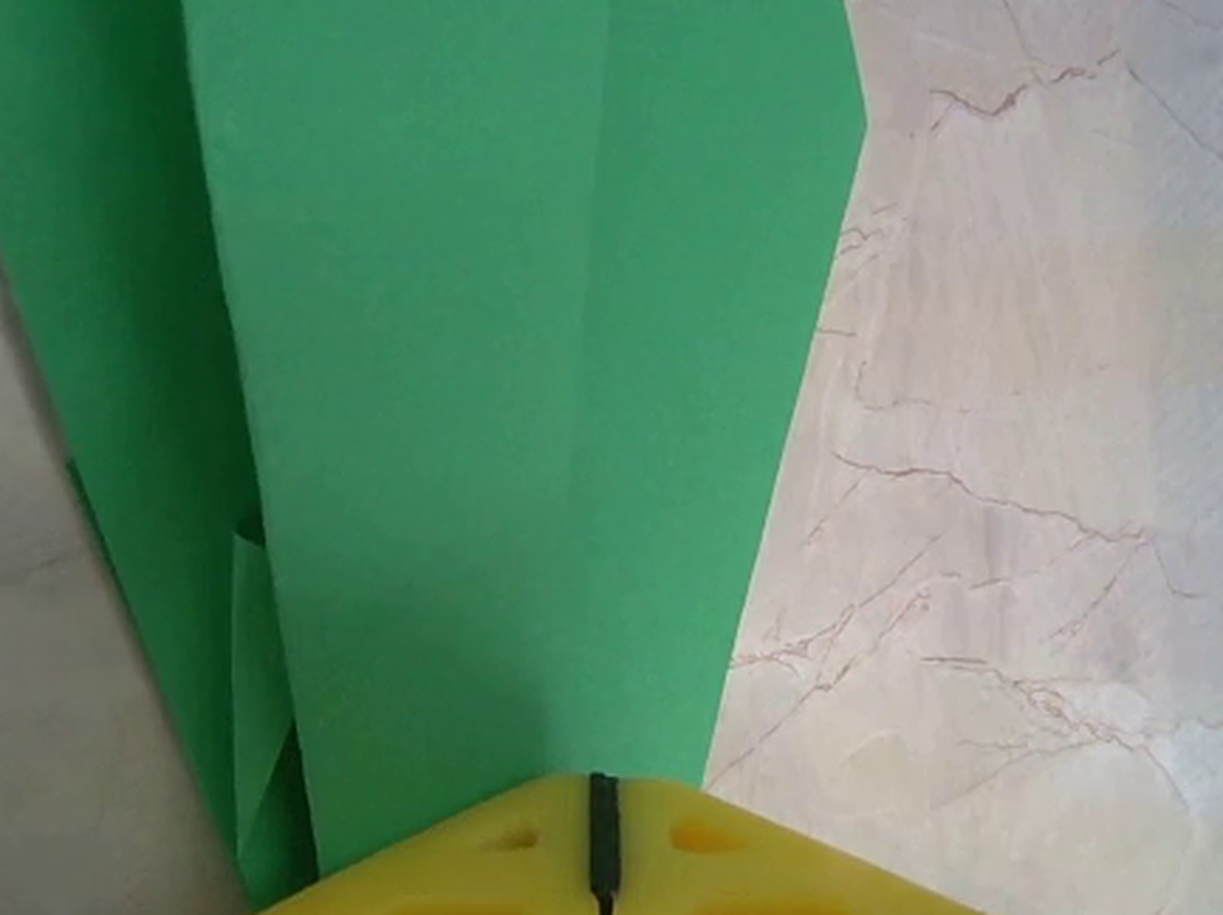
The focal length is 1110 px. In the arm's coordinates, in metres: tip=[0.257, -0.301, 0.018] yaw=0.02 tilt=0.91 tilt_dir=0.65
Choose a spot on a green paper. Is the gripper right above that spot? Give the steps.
Green paper: pixel (470, 252)
Going straight down, the gripper lands at: (553, 827)
Offset right in the image ≈ -0.013 m
Offset up in the image ≈ 0.048 m
Image right, in the arm's axes = (cos(yaw), sin(yaw)) = (cos(0.02), sin(0.02)) = (1.000, 0.020)
Image up, in the arm's axes = (-sin(yaw), cos(yaw)) = (-0.020, 1.000)
Move = offset right × image right + offset up × image up = -0.013 × (1.000, 0.020) + 0.048 × (-0.020, 1.000) = (-0.014, 0.048) m
Goal = tip + move = (0.257, -0.301) + (-0.014, 0.048) = (0.243, -0.253) m
Distance to move = √((-0.014)² + 0.048²) = 0.050 m
Lined up (within 0.02 m)? 0.050 ≥ 0.02, so no
